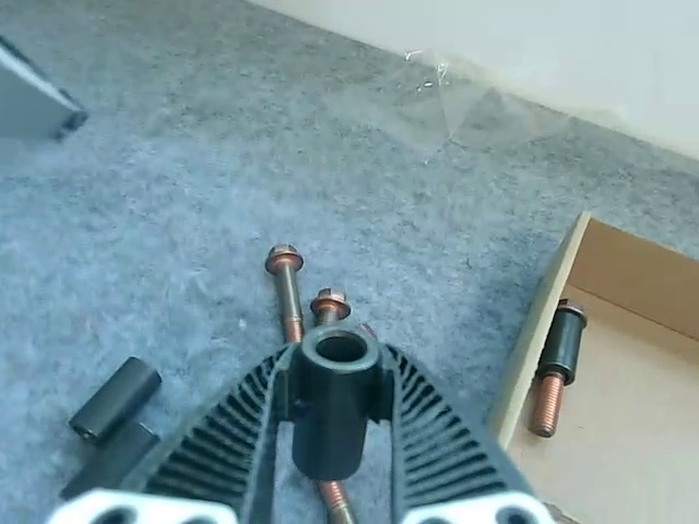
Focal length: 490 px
| true distance the black sleeve at (x=331, y=411) to pixel (x=547, y=304) | 133 mm |
| true distance pixel (x=127, y=352) to pixel (x=677, y=401) | 269 mm |
| true distance pixel (x=519, y=66) to pixel (x=214, y=221) | 300 mm |
| true distance pixel (x=475, y=219) to pixel (x=57, y=281) | 246 mm |
| farther object (pixel (x=519, y=66) | pixel (x=677, y=401)) | Pixel (x=519, y=66) |
| distance from camera to the black sleeve at (x=331, y=411) | 115 mm |
